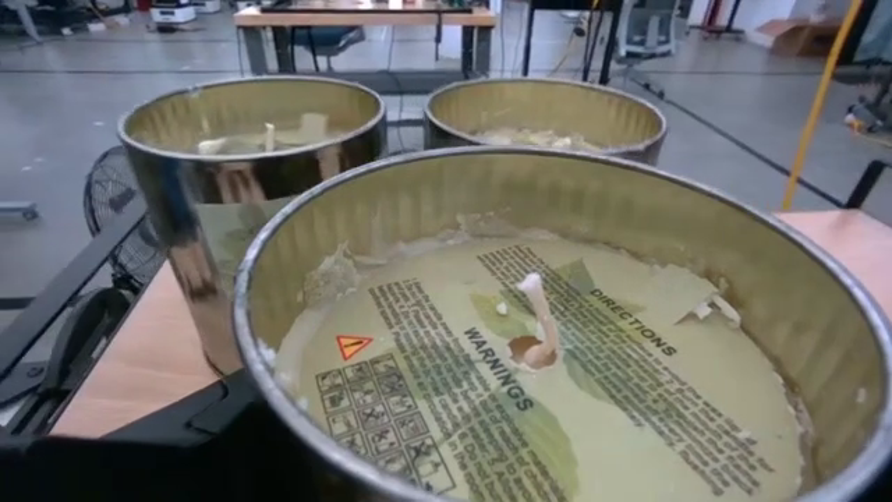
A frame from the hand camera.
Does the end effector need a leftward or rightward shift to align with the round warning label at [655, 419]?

right

